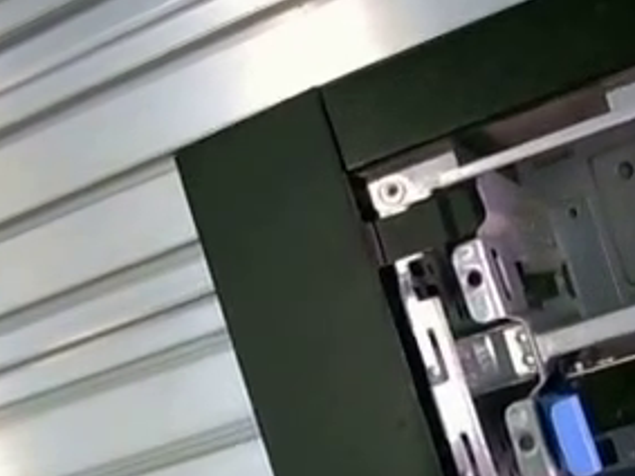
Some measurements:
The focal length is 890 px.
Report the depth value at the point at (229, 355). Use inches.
The camera is 15.0 in from the point at (229, 355).
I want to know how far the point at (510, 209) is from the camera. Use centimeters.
Roughly 22.0 cm from the viewpoint.
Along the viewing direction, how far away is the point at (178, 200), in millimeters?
Somewhere near 392 mm.
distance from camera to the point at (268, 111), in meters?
I'd estimate 0.185 m.
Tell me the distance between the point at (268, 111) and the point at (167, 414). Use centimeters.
My estimate is 23.6 cm.
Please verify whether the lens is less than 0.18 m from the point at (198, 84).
No.
